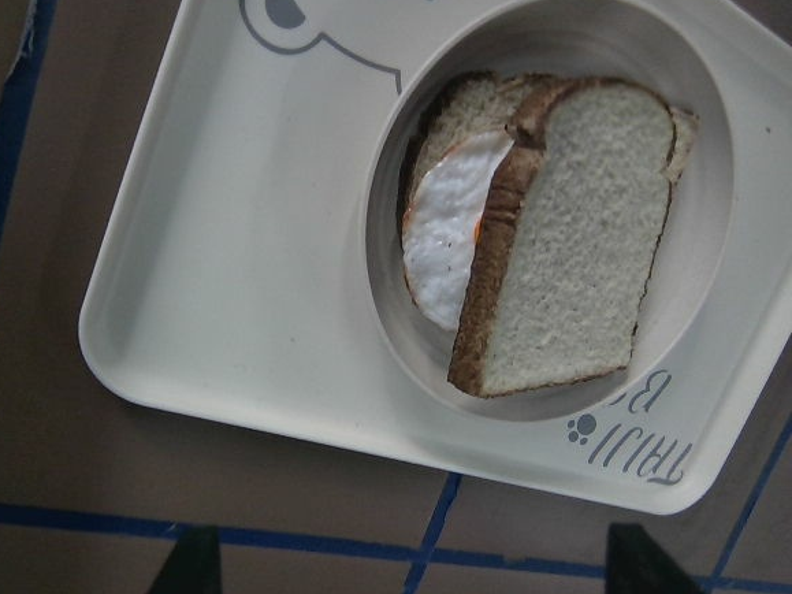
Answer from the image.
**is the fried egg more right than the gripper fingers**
Yes

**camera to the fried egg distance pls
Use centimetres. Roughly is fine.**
About 26 cm

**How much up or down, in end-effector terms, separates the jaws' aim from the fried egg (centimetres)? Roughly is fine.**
9 cm up

